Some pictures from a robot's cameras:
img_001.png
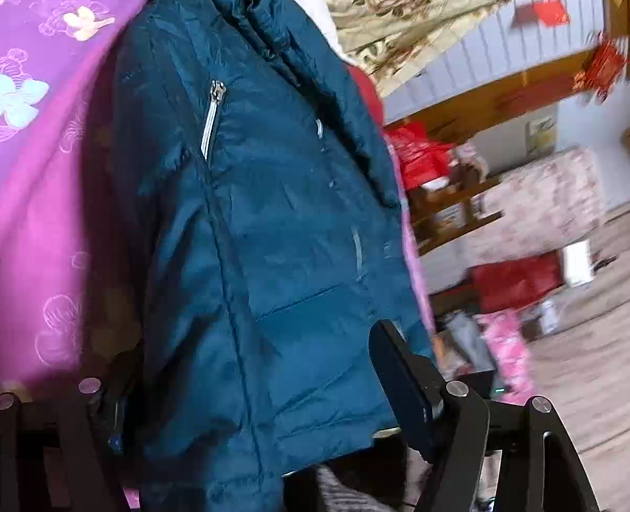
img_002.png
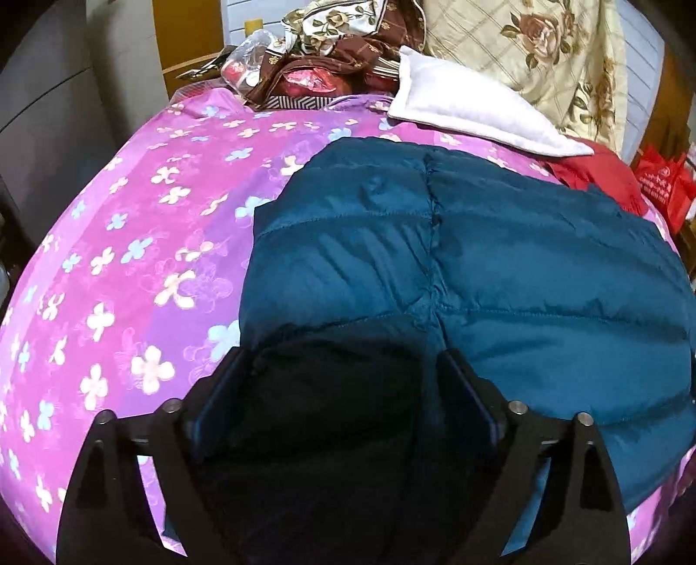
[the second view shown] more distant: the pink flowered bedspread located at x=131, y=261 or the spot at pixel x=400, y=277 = The pink flowered bedspread located at x=131, y=261.
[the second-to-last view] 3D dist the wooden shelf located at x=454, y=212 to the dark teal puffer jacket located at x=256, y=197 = 165.2 cm.
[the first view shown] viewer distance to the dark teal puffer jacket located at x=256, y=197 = 19.8 cm.
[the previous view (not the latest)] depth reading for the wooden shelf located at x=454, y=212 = 162.8 cm.
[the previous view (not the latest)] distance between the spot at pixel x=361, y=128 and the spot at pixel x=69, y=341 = 45.4 cm.
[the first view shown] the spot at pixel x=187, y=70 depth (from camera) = 15.7 cm.
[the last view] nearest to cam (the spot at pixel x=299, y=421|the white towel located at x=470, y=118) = The spot at pixel x=299, y=421.
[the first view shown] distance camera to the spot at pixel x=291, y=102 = 31.0 cm.
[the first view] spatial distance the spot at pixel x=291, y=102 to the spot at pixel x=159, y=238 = 26.6 cm.
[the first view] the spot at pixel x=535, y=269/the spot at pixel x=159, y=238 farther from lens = The spot at pixel x=535, y=269.
